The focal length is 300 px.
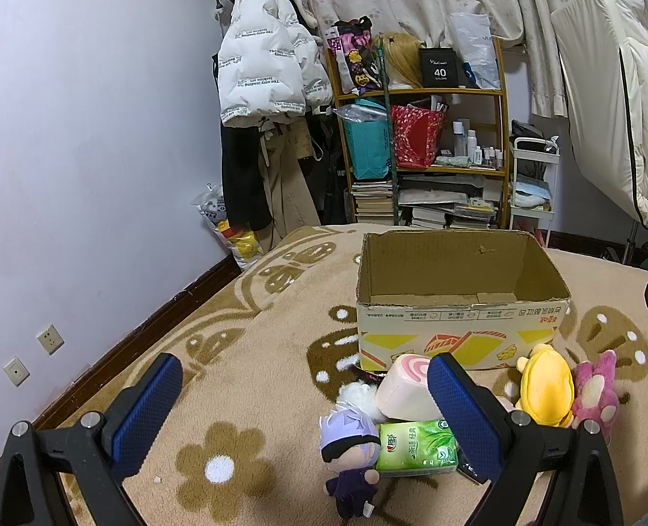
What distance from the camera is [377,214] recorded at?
1240 millimetres

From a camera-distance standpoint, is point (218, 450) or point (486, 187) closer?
point (218, 450)

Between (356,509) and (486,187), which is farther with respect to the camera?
(486,187)

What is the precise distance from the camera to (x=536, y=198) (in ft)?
3.011

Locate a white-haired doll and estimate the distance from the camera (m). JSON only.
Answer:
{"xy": [350, 456], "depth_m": 0.208}

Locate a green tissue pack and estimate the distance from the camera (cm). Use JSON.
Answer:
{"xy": [417, 448], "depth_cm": 21.7}

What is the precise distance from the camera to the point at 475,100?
1.065 metres

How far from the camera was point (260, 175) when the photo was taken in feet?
3.810

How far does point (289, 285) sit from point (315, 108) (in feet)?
2.755

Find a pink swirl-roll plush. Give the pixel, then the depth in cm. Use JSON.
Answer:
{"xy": [405, 387], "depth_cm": 24.2}

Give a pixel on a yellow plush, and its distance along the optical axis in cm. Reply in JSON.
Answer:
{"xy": [544, 385], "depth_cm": 22.3}

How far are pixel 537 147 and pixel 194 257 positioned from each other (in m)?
1.521

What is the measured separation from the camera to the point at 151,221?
1.060 meters

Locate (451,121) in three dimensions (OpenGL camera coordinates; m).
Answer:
(0.555, 0.604, -1.080)

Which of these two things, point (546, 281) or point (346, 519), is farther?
point (546, 281)

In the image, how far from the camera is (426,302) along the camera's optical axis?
41.4 cm

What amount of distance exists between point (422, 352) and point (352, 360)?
0.304 feet

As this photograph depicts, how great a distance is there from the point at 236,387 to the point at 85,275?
3.020ft

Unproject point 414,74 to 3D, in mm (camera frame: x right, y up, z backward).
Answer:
(371, 744, -959)

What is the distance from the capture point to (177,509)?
190mm

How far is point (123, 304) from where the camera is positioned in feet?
3.247
